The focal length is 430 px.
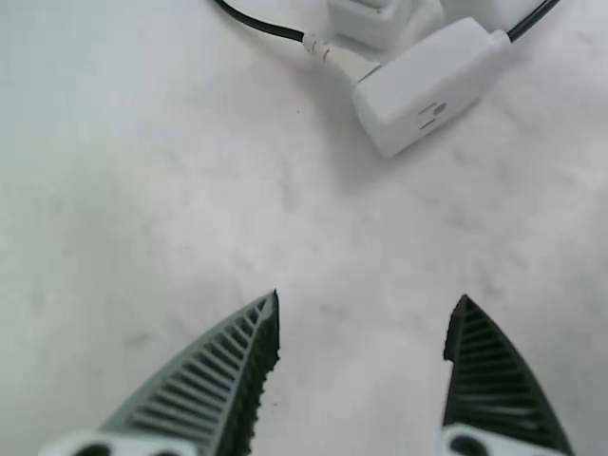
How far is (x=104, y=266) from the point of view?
0.22 meters

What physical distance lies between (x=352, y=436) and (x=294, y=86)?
160 mm

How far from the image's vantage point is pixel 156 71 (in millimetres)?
236

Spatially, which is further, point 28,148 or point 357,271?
point 28,148

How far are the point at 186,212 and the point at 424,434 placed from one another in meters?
0.14

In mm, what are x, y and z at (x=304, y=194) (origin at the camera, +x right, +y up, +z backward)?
(0, 17, -200)

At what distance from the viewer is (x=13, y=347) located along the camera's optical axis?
0.23 meters

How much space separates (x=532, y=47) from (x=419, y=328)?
0.432ft

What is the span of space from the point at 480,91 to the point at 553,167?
0.143ft

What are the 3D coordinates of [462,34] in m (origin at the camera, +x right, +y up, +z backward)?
(0.063, 0.079, -0.174)

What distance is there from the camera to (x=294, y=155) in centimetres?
20.4

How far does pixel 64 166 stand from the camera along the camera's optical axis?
240 millimetres

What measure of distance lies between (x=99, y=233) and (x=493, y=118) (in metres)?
0.20

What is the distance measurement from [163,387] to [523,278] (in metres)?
0.14

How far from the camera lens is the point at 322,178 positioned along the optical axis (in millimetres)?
199

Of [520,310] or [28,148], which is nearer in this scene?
[520,310]

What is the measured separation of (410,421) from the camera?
17.0 centimetres

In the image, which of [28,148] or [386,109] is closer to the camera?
[386,109]

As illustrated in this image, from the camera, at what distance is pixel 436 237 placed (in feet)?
0.60

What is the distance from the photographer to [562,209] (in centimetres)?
17.1

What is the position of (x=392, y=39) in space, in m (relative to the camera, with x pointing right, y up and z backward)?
(0.042, 0.090, -0.204)
